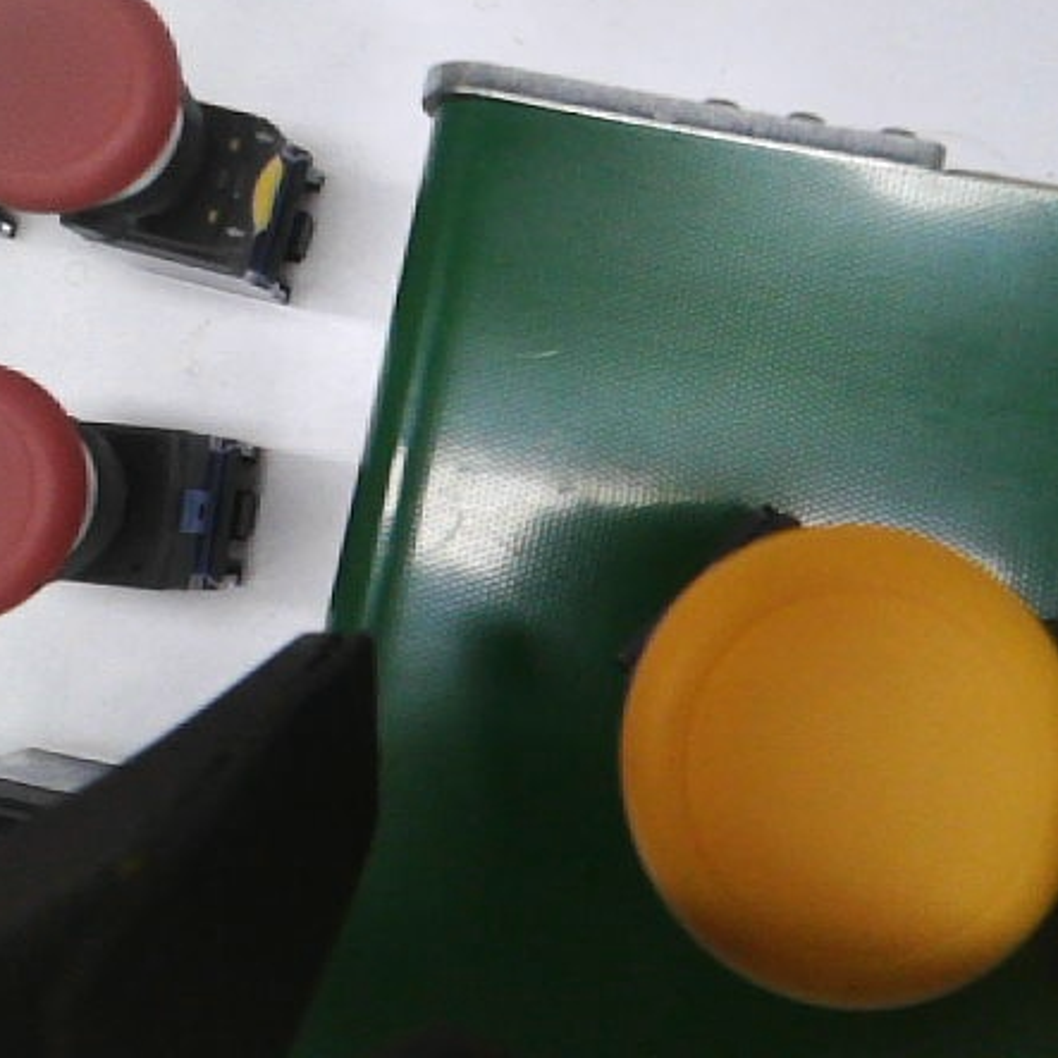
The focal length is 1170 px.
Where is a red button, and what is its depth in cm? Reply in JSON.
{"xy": [51, 77], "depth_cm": 17.5}
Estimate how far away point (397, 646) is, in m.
0.170
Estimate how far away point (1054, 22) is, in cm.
25.3
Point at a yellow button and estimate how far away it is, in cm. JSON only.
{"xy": [858, 758], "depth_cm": 10.2}
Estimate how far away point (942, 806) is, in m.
0.101
